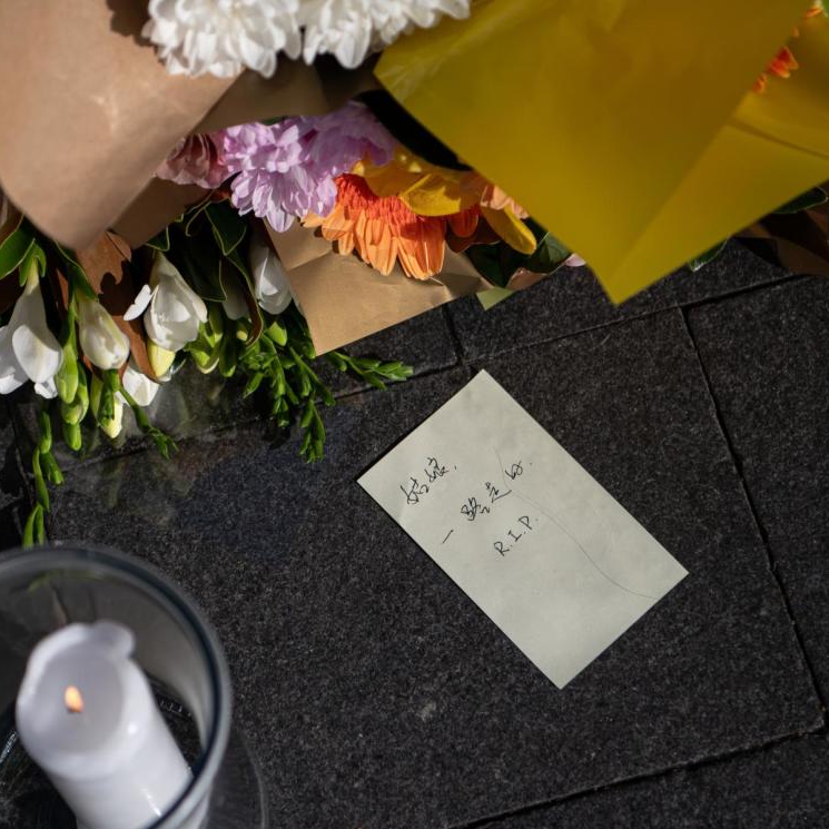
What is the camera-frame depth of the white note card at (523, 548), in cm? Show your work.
Opposite edges: (422, 422), (624, 632)
Physical size across the view ≈ 21.8 cm
Size in pixels = sqrt((624 - 422)^2 + (632 - 422)^2) = 291 px
Focal length ≈ 1110 px
Distance from the camera = focal length * physical size / size in pixels = 1110 * 21.8 / 291 = 83.2 cm
